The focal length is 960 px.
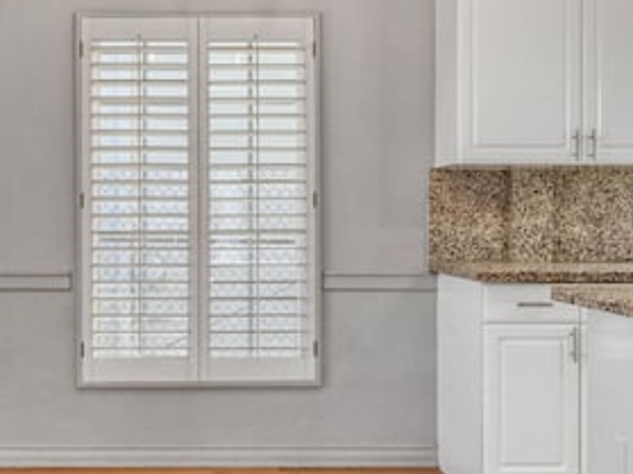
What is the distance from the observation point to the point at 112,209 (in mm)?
4260

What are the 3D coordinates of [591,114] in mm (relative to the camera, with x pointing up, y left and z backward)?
(521, -1153, -4193)

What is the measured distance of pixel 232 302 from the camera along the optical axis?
433 centimetres

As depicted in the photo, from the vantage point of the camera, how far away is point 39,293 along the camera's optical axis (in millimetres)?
4312

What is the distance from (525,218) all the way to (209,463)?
72.2 inches

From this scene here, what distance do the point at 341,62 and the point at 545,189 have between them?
110 cm

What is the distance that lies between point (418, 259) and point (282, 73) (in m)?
1.07

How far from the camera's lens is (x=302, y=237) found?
173 inches

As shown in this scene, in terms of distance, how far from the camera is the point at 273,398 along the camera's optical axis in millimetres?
4438

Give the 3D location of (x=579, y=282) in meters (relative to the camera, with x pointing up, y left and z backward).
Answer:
(-0.17, -0.99, -3.76)

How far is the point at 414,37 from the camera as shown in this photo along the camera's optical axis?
14.7 feet

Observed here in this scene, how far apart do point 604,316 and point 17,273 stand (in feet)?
8.71

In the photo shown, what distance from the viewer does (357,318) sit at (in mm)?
4489

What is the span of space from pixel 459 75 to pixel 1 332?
92.6 inches

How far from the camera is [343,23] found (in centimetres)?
444

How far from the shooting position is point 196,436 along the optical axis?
4403 millimetres

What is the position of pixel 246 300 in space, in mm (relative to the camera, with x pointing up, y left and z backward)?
(-288, 323, -4343)

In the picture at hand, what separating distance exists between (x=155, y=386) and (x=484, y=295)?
154cm
